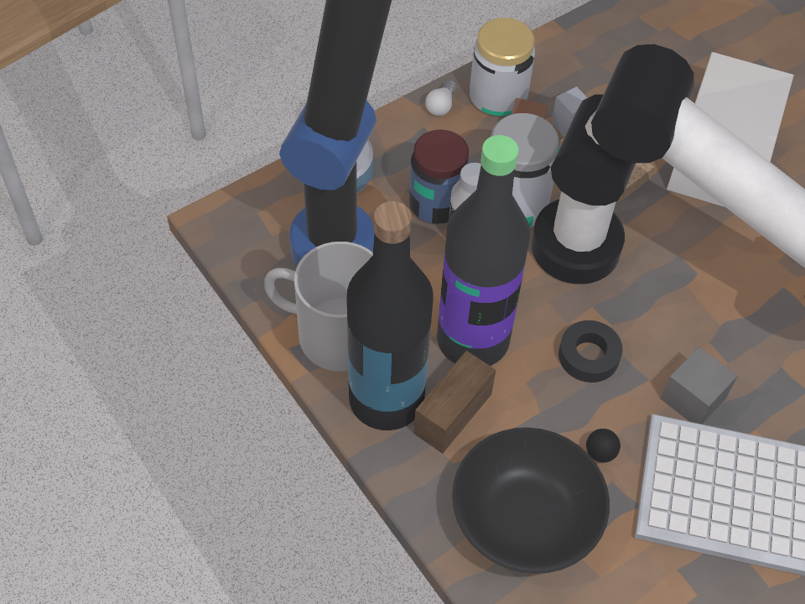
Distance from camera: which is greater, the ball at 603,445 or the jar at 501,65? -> the jar
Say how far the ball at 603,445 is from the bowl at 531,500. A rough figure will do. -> 9 cm
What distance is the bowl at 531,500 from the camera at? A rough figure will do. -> 118 cm
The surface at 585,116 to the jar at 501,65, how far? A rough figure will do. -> 22 cm
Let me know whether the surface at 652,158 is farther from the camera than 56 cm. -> yes
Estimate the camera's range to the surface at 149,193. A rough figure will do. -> 234 cm
